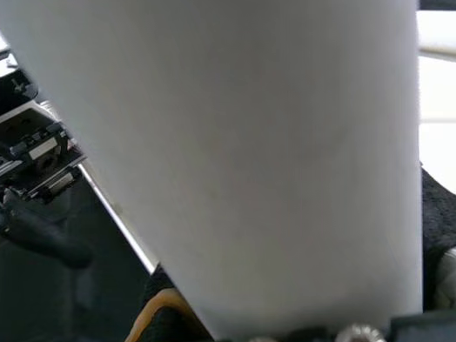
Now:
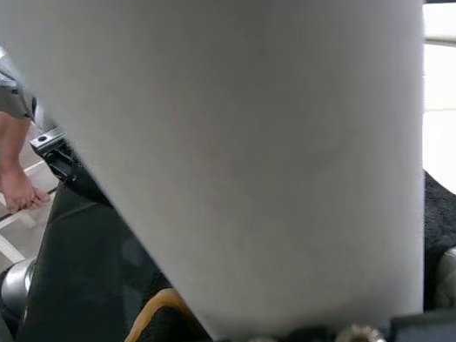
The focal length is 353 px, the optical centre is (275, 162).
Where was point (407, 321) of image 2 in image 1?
on the gripper
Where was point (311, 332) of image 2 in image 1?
on the gripper
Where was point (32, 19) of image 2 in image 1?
out of view
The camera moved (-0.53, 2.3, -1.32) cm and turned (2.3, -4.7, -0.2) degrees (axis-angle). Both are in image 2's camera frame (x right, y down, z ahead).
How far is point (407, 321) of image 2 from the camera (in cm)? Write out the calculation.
Match in image 1: it moves with the camera, so can't triangulate
Depth by eye ≈ 5.8 cm
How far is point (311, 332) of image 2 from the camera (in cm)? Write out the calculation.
Match in image 1: it moves with the camera, so can't triangulate
Depth by eye ≈ 6.7 cm
